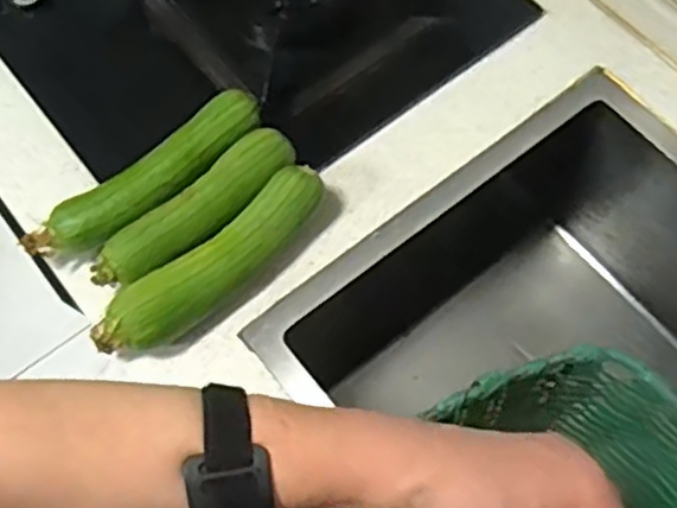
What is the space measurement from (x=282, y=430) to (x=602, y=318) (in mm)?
615

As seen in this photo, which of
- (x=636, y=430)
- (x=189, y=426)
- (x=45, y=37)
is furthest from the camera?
(x=45, y=37)

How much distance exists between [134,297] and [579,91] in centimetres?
44.8

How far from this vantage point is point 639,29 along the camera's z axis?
77.6 cm

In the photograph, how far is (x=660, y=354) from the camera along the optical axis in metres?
0.853

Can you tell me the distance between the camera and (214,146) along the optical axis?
2.258 ft

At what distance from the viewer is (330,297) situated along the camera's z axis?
2.249 ft

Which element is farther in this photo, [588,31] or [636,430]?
[588,31]

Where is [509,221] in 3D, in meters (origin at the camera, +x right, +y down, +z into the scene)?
(0.177, -0.034, 0.842)

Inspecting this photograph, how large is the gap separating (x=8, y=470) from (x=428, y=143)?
51.6cm

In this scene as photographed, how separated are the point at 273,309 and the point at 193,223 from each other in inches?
3.84

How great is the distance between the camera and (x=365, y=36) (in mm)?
756

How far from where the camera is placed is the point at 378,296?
2.447 ft

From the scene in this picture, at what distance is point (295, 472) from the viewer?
346 mm

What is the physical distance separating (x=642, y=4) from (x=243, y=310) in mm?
480

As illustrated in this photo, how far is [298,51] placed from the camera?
74.2 cm

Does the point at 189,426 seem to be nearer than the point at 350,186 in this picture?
Yes

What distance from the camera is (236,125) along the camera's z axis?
0.696 metres

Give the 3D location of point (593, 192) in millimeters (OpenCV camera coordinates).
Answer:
(268, -64, 854)

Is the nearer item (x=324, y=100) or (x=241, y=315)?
(x=241, y=315)

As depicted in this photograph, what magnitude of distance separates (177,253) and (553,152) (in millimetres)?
372

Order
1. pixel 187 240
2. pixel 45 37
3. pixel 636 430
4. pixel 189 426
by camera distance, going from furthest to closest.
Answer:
pixel 45 37 → pixel 187 240 → pixel 636 430 → pixel 189 426

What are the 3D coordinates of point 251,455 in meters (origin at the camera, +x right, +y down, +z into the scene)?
(-0.037, 0.086, 0.343)
